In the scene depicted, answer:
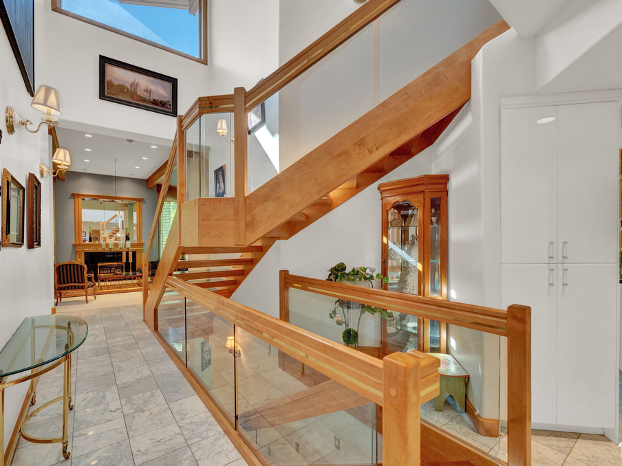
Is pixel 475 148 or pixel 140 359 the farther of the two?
pixel 140 359

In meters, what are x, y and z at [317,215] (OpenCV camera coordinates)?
(0.06, -0.17, 2.88)

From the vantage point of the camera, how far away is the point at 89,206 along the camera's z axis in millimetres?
8133

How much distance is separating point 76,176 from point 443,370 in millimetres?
9446

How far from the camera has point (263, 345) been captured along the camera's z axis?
163cm

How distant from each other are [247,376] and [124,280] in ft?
24.7

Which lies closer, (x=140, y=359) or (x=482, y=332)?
(x=482, y=332)

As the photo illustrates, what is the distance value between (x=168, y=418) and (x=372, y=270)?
2.49 metres

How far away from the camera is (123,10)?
5.13 metres

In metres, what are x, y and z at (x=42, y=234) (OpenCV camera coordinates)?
(-2.94, 0.01, 3.06)

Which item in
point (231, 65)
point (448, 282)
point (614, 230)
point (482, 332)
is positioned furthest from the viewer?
point (231, 65)

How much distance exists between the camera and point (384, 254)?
356cm

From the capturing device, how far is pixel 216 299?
7.00ft

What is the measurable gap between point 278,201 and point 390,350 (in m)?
1.43

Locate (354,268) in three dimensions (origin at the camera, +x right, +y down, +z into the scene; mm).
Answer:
(514, 433, 3603)

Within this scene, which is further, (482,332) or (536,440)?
(536,440)

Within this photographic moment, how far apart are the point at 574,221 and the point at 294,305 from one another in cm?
237

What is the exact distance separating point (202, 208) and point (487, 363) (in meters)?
2.23

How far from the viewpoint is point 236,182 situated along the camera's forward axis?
2.35m

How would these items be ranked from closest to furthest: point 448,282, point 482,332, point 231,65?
point 482,332
point 448,282
point 231,65

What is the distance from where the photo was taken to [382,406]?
956 millimetres

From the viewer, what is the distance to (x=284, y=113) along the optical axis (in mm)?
2324

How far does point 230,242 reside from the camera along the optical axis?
2359 mm
